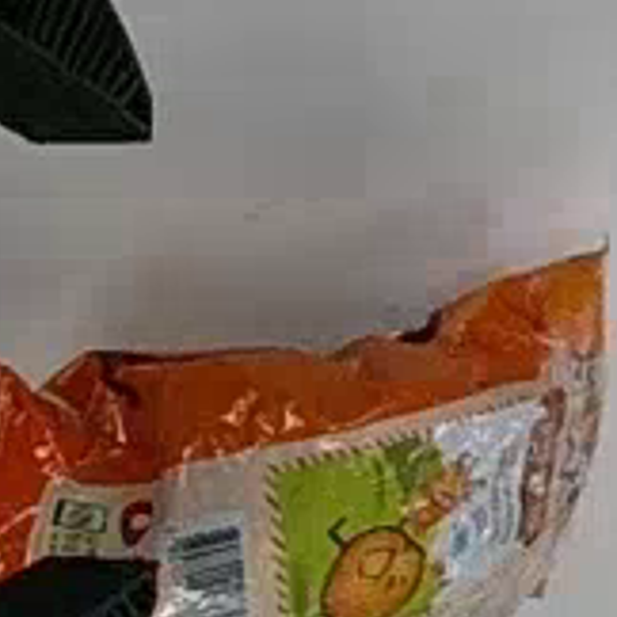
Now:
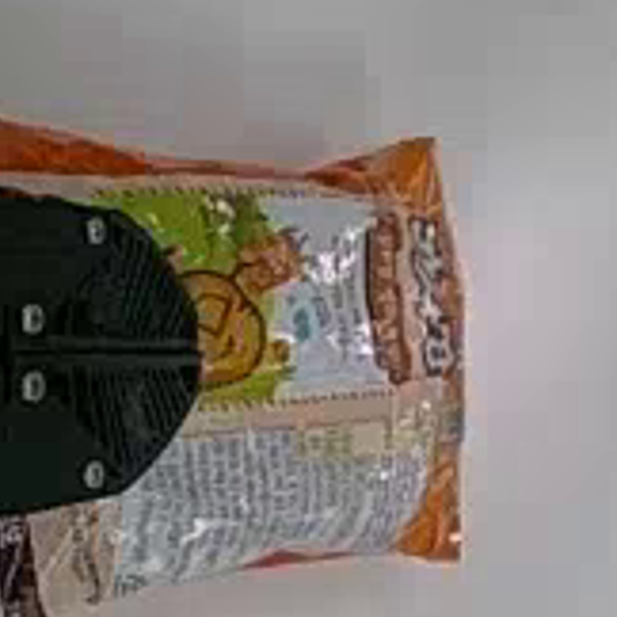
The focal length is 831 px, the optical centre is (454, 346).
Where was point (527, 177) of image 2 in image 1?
out of view
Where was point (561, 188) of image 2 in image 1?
out of view
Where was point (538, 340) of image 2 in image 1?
out of view
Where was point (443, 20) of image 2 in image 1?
out of view
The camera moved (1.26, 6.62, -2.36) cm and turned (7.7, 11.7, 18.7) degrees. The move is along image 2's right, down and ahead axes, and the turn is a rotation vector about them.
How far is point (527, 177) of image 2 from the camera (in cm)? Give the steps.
Match in image 1: out of view, so can't triangulate
Estimated depth ≈ 42.8 cm
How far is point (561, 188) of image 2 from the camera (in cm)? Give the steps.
Match in image 1: out of view, so can't triangulate
Estimated depth ≈ 44.7 cm
